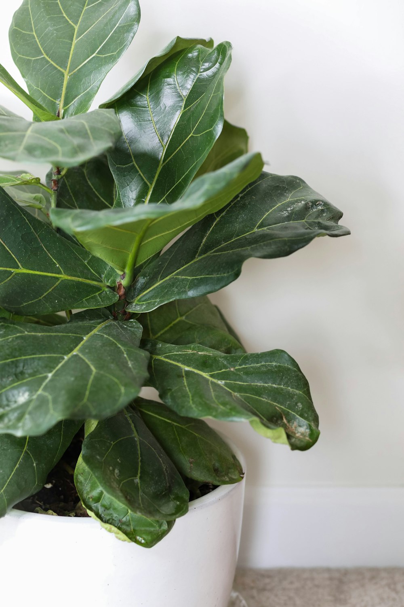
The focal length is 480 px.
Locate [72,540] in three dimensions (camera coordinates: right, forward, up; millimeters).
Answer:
(-163, 604, -297)

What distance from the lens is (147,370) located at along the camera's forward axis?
627 mm

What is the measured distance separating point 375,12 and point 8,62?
2.35 feet

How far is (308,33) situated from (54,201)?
59cm

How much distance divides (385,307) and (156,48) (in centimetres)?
71

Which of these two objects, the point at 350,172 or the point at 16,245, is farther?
the point at 350,172

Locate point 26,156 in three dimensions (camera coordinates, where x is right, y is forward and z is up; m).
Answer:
(-0.16, 0.44, 0.13)

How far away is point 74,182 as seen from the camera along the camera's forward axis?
82 cm

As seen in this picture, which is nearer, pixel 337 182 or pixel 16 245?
pixel 16 245

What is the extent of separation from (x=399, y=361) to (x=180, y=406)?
2.21 ft

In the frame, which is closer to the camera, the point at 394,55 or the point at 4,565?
the point at 4,565

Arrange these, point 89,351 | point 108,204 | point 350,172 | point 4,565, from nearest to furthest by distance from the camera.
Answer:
point 89,351 < point 4,565 < point 108,204 < point 350,172

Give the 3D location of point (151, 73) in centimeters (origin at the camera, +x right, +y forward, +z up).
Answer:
(-7, 70, 33)

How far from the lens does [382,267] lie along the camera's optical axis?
102cm

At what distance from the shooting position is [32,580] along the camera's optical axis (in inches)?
24.7

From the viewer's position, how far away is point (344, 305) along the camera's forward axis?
1.04 meters

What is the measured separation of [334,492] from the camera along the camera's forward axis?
3.59 ft

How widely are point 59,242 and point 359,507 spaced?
88 centimetres

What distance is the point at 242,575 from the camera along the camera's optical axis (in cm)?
110

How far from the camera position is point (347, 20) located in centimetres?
92

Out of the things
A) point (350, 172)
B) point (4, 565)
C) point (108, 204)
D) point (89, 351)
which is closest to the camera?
point (89, 351)

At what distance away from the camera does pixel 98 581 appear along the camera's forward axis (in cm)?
62

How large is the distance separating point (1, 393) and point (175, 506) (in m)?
0.26
